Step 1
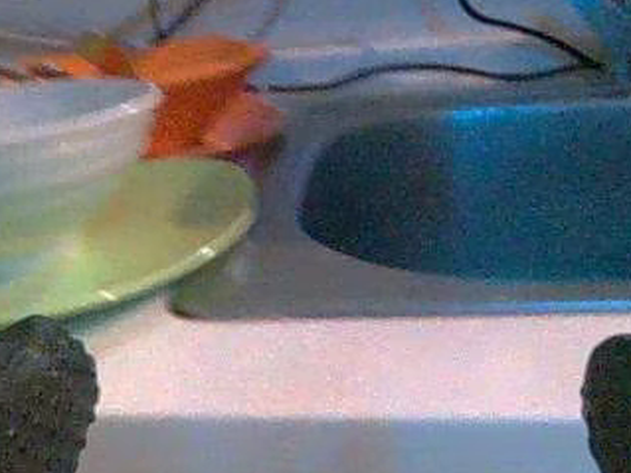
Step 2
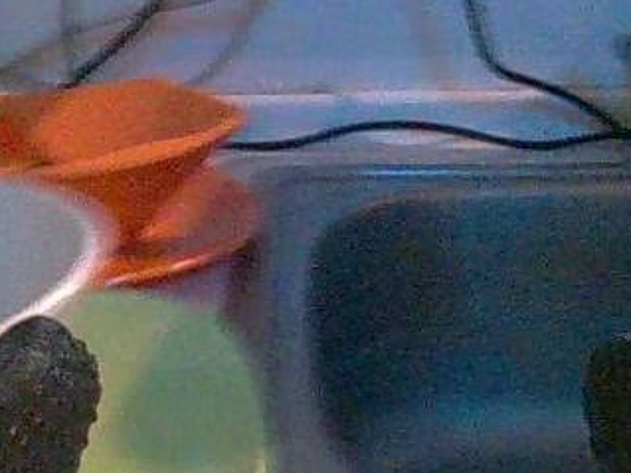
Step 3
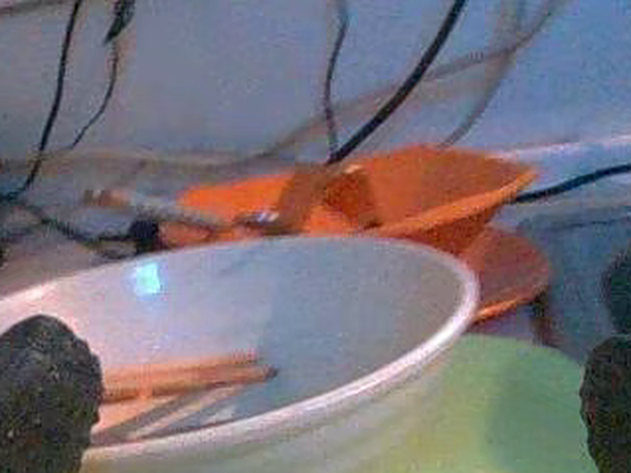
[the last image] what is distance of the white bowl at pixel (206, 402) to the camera 24.4 centimeters
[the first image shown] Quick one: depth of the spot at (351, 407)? 23.6 centimeters
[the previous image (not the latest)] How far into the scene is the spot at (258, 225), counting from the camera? 41.5 centimeters
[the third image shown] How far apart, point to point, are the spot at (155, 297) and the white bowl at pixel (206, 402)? 5.2 centimeters
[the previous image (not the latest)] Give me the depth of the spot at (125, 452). 20.4 centimeters
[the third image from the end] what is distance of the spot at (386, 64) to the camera 71.0 centimeters
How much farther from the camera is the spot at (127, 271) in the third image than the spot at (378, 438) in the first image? 5.1 centimeters
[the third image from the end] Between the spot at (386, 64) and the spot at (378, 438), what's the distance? 52.3 centimeters
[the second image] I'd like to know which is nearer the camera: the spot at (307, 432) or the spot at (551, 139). The spot at (307, 432)
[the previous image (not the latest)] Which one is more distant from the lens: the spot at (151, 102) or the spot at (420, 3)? The spot at (420, 3)
